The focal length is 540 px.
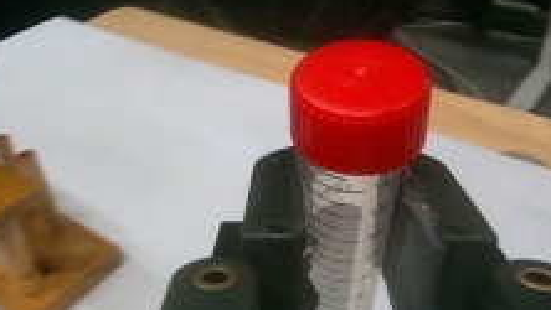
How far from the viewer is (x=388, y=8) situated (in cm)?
192.4

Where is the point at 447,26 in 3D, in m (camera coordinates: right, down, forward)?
(0.647, -0.482, 2.003)

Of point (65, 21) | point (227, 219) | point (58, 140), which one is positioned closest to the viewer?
point (227, 219)

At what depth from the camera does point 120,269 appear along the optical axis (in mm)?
334

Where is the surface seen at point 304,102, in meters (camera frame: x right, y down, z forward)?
(0.004, -0.007, 0.068)

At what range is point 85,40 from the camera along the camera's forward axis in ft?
1.992

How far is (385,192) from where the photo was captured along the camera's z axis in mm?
78

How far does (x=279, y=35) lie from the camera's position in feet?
5.600

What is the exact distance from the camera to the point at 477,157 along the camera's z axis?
15.61 inches

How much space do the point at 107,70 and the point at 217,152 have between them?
19.2 centimetres

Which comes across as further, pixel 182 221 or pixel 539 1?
pixel 539 1

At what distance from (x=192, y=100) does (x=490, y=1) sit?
1358 millimetres

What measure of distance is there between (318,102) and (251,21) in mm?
1703

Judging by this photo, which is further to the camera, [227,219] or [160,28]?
[160,28]

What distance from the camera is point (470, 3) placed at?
1714 mm

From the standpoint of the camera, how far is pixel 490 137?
1.466 ft

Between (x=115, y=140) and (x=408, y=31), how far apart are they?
1733 mm

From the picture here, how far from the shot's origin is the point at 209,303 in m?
0.062

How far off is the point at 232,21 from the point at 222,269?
1735 mm

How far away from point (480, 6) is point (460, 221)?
5.659 feet

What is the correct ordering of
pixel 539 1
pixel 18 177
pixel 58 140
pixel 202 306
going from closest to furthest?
pixel 202 306, pixel 18 177, pixel 58 140, pixel 539 1

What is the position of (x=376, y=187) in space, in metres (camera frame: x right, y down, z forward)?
(0.014, 0.005, 0.075)

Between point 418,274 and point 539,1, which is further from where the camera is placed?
point 539,1
